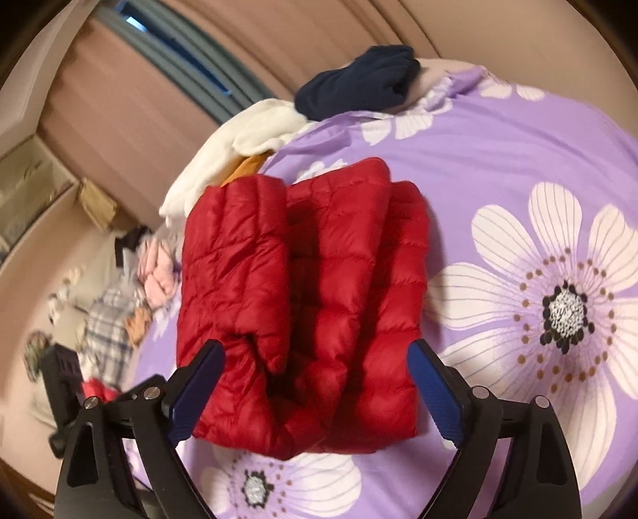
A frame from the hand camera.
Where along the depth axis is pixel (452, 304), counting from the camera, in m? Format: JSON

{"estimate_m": 0.167}

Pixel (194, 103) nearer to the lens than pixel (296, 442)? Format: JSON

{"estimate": false}

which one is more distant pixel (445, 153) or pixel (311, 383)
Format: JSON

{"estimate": "pixel (445, 153)"}

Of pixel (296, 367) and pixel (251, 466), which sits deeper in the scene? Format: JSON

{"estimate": "pixel (251, 466)"}

